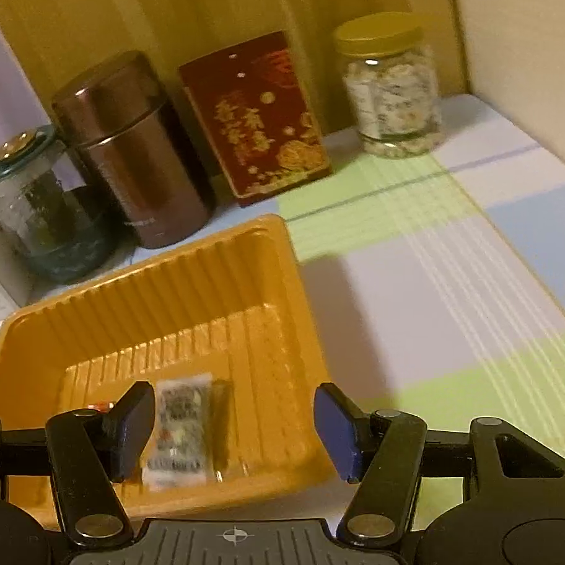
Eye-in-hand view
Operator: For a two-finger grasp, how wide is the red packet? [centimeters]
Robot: 10.0
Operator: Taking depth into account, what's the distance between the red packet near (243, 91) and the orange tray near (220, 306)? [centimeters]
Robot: 20.0
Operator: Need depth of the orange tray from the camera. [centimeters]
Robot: 37.5
